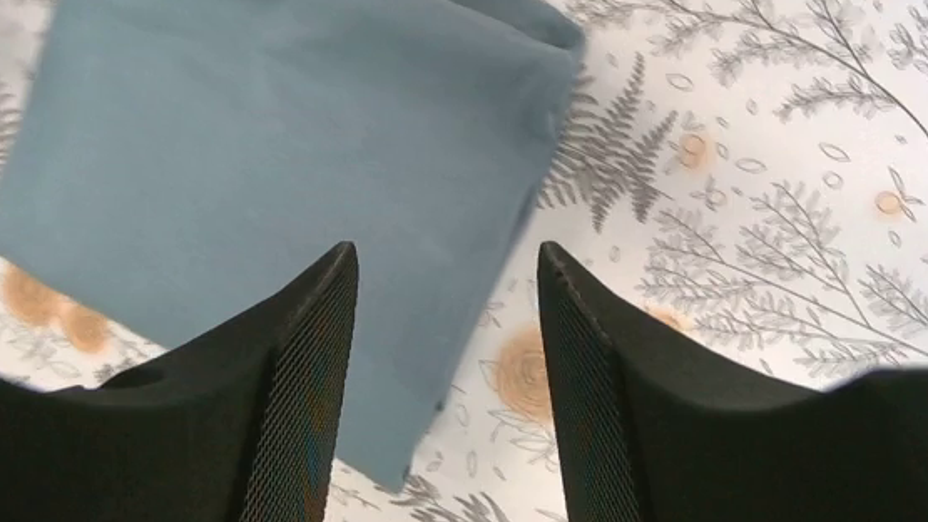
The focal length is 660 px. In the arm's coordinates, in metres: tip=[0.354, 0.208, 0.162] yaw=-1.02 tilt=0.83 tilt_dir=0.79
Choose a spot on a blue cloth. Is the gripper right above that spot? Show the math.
Blue cloth: at (256, 97)
Where the gripper would land: (525, 197)
Error right in the image ≈ -0.122 m
Error up in the image ≈ 0.042 m
Image right, in the arm's axes = (cos(yaw), sin(yaw)) = (cos(-1.02), sin(-1.02)) = (0.523, -0.852)
Image up, in the arm's axes = (-sin(yaw), cos(yaw)) = (0.852, 0.523)
Move = error right × image right + error up × image up = -0.122 × (0.523, -0.852) + 0.042 × (0.852, 0.523) = (-0.028, 0.126) m
New position = tip + move = (0.354, 0.208) + (-0.028, 0.126) = (0.326, 0.334) m
Distance to move = √((-0.028)² + 0.126²) = 0.129 m
Lined up (within 0.02 m)? 0.129 ≥ 0.02, so no
